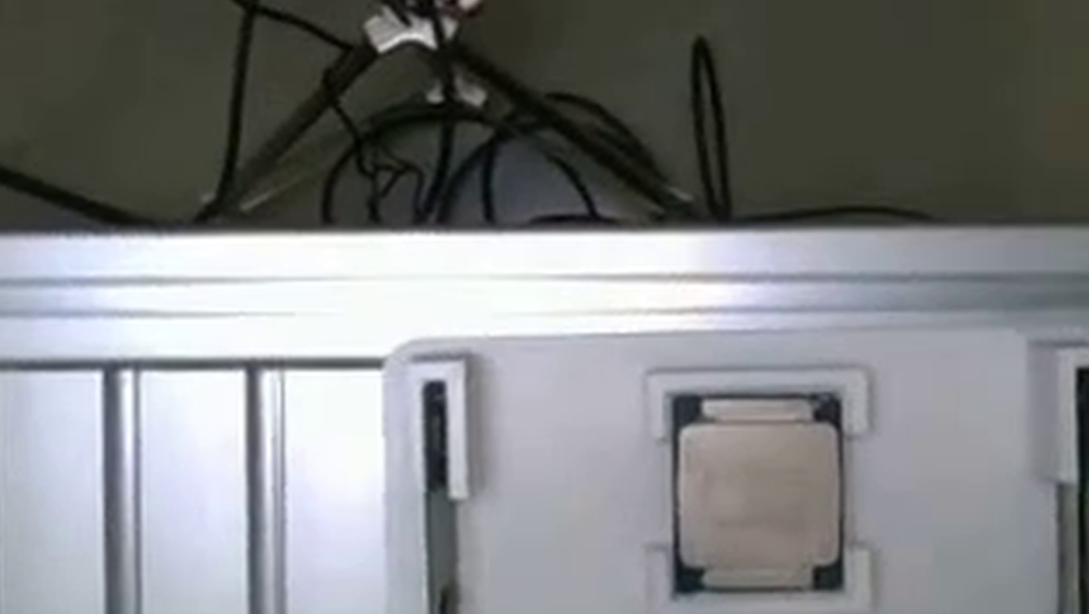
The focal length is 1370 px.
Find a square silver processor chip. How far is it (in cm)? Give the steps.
Location: (757, 459)
Edge pixels: (757, 397), (757, 587)
Size in pixels = 587 - 397 = 190 px
Actual size ~ 5.0 cm
Distance = focal length * actual size / size in pixels = 1370 * 5.0 / 190 = 36.1 cm
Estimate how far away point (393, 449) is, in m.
0.37
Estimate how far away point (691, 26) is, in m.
1.23
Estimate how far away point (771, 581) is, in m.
0.36
